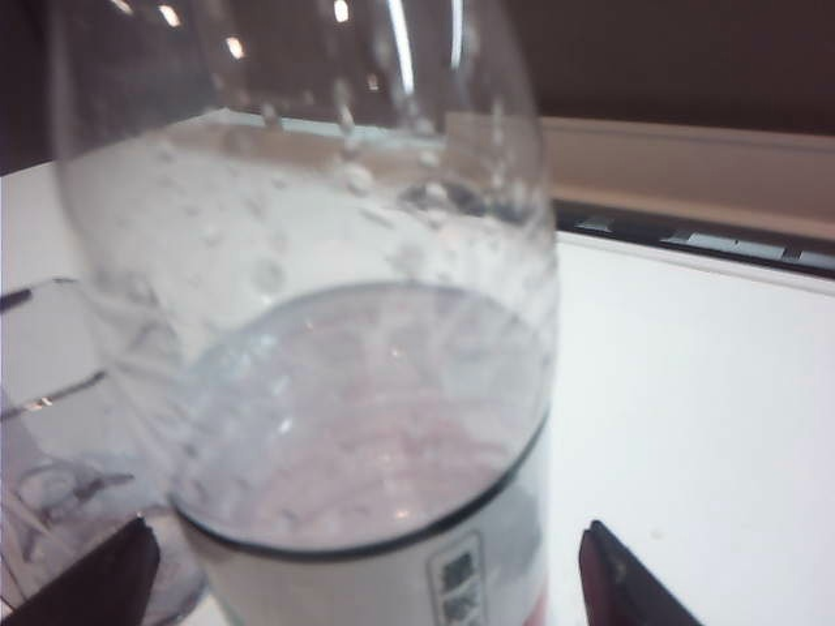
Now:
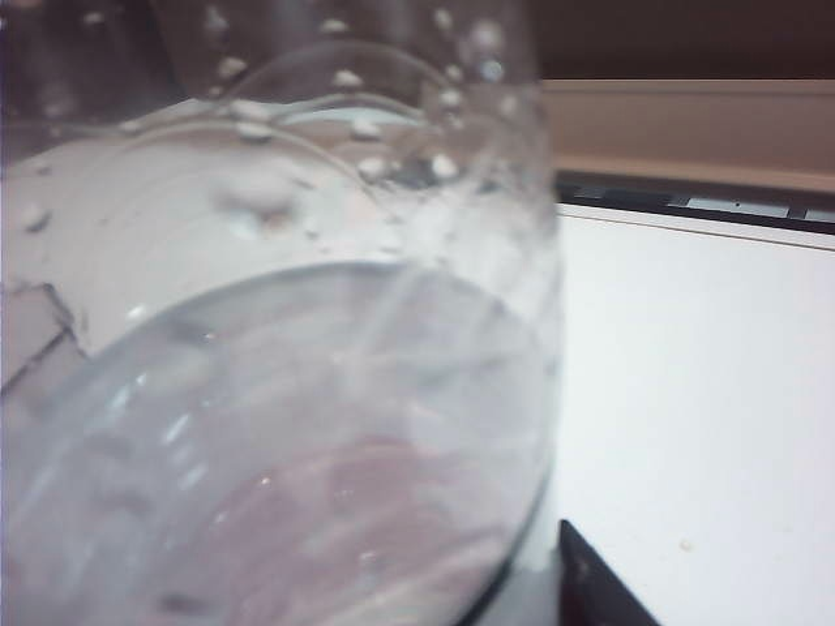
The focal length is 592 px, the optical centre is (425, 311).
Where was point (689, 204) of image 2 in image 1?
[689, 240]
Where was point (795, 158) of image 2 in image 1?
[791, 204]
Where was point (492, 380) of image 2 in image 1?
[500, 389]
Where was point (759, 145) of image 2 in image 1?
[758, 190]
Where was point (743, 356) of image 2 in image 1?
[726, 382]
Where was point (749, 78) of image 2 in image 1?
[752, 128]
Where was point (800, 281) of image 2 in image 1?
[784, 318]
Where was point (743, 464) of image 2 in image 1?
[717, 476]
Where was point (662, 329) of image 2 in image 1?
[655, 353]
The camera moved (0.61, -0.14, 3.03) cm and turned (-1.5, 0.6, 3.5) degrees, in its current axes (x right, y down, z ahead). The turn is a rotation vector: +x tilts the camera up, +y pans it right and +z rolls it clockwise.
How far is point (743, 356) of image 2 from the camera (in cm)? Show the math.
Match in image 1: (726, 382)
Lens distortion: small
With the camera's turn undone = (726, 382) rotated by (1.5, -0.6, -3.5) degrees = (721, 348)
Shift in x = 721 - 743 = -22 px
Pixels from centre = 721 - 425 = 296 px
Depth = (focal length · move right - pixels from centre · move ahead) / shift = (592 · 0.61 - 296 · 3.03) / (-22) = (361.12 - 896.88) / (-22) = -535.76 / (-22) = 24.4 cm
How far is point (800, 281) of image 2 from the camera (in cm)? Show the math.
Match in image 1: (784, 318)
Lens distortion: small
With the camera's turn undone = (784, 318) rotated by (1.5, -0.6, -3.5) degrees = (775, 281)
Shift in x = 775 - 800 = -25 px
Pixels from centre = 775 - 425 = 350 px
Depth = (focal length · move right - pixels from centre · move ahead) / shift = (592 · 0.61 - 350 · 3.03) / (-25) = (361.12 - 1060.5) / (-25) = -699.38 / (-25) = 28.0 cm
